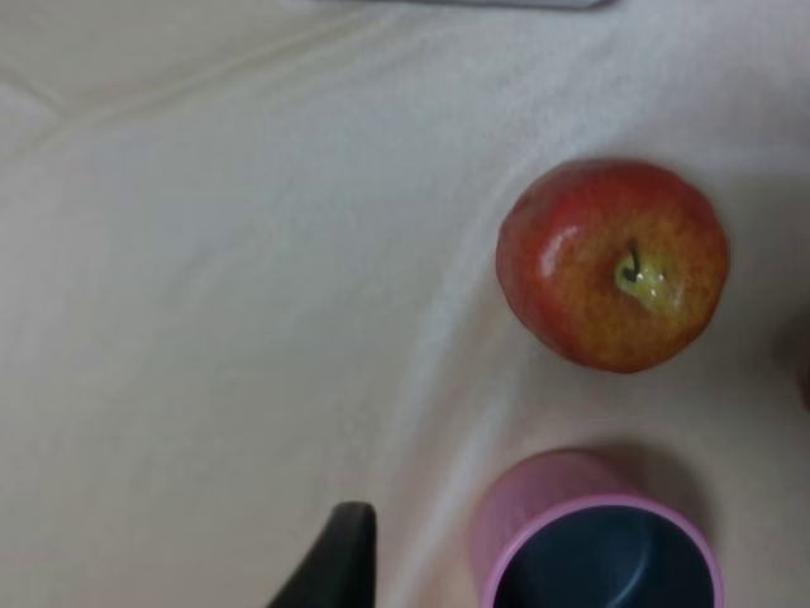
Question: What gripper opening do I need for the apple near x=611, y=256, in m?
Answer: 0.076 metres

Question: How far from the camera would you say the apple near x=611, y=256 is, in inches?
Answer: 9.7 inches

